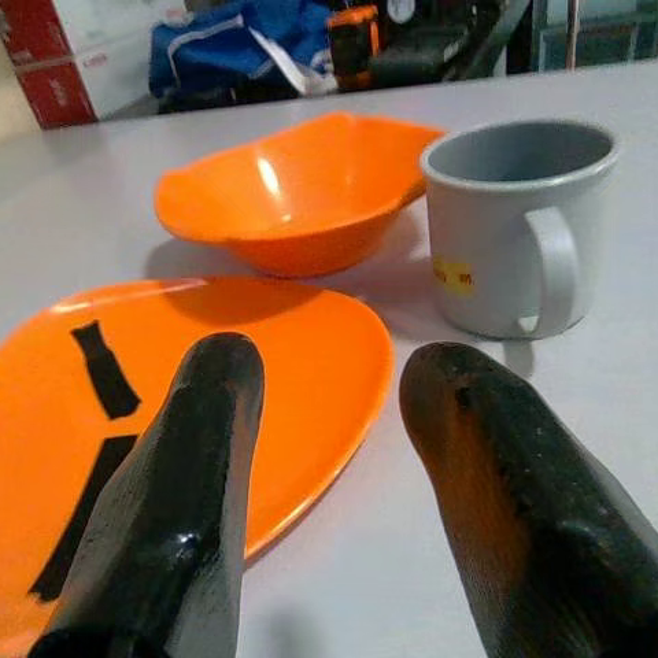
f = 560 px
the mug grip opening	7.0 centimetres
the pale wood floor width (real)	not in this picture
